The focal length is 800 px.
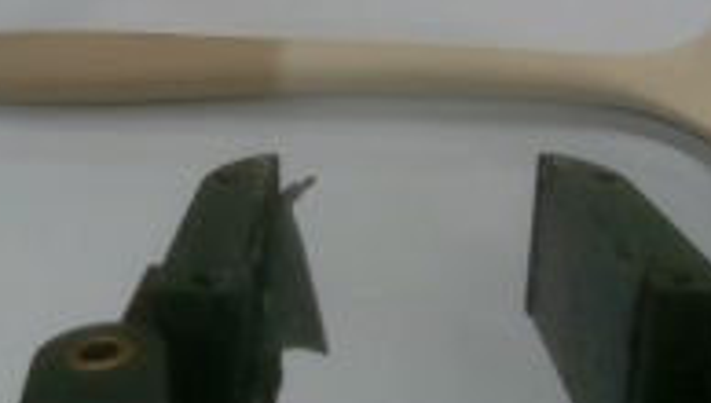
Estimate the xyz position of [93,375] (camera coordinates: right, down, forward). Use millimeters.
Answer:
(-22, 15, 67)

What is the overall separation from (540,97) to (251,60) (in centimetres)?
8.0

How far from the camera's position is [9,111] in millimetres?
247

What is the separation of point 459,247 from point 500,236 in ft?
0.034

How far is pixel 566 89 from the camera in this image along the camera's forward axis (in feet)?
0.688

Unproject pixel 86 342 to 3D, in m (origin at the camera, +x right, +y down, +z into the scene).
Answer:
(-0.024, 0.013, 0.072)

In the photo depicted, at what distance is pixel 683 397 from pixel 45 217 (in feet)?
0.620

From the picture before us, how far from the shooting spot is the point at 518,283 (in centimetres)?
19.2

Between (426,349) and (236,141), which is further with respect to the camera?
(236,141)

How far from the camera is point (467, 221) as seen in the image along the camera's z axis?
204 mm

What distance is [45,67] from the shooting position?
234 millimetres

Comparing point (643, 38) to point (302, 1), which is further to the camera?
point (302, 1)

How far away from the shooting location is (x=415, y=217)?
0.206 m

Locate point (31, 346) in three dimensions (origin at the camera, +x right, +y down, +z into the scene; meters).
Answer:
(-0.082, 0.037, 0.201)

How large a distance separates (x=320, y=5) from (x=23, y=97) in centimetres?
9.7

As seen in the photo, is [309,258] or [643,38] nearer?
[309,258]

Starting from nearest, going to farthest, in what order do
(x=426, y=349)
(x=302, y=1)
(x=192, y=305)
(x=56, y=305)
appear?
(x=192, y=305)
(x=426, y=349)
(x=56, y=305)
(x=302, y=1)

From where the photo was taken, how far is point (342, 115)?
0.228 meters

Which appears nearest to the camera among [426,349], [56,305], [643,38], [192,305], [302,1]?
[192,305]

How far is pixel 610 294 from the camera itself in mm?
82

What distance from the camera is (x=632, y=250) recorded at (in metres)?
0.080

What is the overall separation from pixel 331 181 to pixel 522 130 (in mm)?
53
